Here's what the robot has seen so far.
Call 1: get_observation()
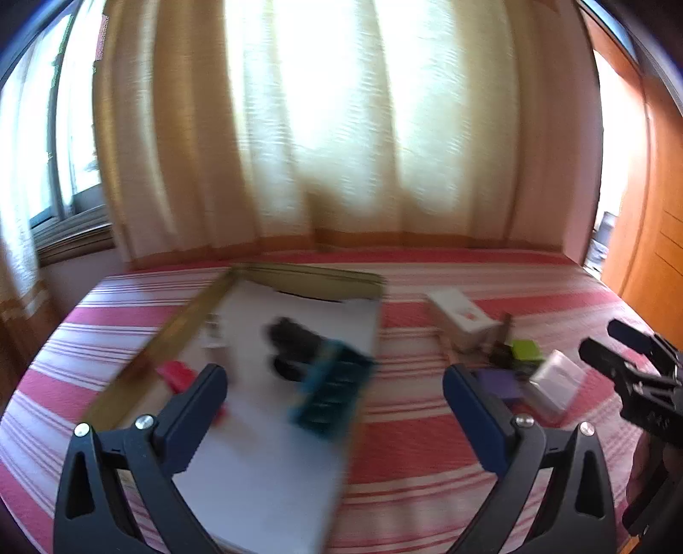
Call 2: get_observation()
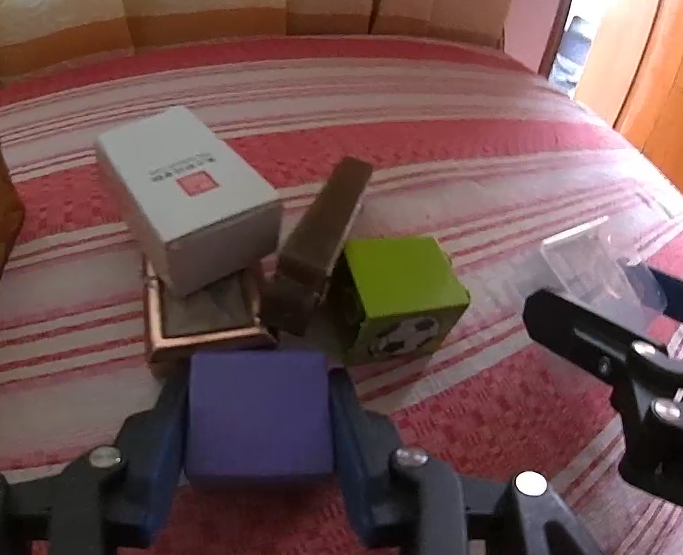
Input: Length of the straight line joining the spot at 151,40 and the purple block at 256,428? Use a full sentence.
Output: Measured in 3D, the distance from the spot at 151,40 to the purple block at 256,428 is 34.9 cm.
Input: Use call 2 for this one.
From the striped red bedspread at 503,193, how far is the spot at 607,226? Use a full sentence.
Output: The 3D distance between the striped red bedspread at 503,193 and the spot at 607,226 comes to 8.7 cm.
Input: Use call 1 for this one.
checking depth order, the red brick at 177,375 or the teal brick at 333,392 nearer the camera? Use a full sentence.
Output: For the red brick at 177,375 versus the teal brick at 333,392, closer to the camera is the teal brick.
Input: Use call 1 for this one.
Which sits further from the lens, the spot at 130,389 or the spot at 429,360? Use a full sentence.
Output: From the camera's viewpoint, the farther of the spot at 429,360 and the spot at 130,389 is the spot at 429,360.
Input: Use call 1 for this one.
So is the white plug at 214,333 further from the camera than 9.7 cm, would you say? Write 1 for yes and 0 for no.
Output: 1
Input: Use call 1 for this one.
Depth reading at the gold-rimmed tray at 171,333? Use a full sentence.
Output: Looking through the camera, the gold-rimmed tray at 171,333 is about 22.3 cm away.
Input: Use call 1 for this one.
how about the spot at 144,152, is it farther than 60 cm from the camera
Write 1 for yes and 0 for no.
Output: 0
